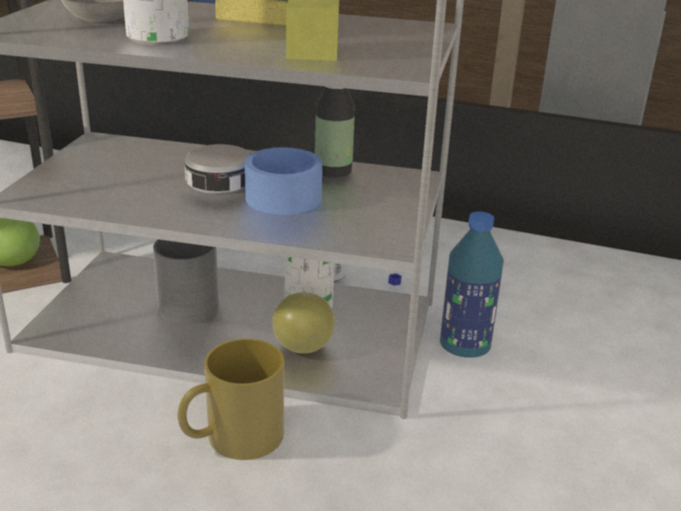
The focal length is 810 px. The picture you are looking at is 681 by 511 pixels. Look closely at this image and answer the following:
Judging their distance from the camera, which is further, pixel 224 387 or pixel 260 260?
pixel 260 260

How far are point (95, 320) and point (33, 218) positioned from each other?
20.4 cm

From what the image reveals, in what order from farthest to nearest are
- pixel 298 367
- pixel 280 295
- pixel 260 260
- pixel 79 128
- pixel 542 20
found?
pixel 542 20
pixel 79 128
pixel 260 260
pixel 280 295
pixel 298 367

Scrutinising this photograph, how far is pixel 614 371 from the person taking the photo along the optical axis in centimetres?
105.8

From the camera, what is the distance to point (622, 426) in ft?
3.160

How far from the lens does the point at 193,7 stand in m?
1.024

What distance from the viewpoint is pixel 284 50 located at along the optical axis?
85.9 cm

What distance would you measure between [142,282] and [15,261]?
7.68 inches

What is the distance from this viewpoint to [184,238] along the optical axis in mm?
913

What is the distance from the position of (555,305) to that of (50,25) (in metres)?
0.775

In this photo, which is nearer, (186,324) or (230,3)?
(230,3)

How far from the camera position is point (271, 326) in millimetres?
1099

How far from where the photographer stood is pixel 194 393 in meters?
0.855

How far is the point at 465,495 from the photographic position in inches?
33.74

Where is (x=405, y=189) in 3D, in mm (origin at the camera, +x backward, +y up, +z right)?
(-1034, 84, 82)

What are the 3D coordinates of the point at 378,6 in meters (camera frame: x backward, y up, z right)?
(-3.841, 1.175, 0.179)

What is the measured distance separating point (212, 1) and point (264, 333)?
131.94 inches

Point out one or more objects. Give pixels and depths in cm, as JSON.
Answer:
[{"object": "mug", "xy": [240, 407], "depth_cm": 85.6}]
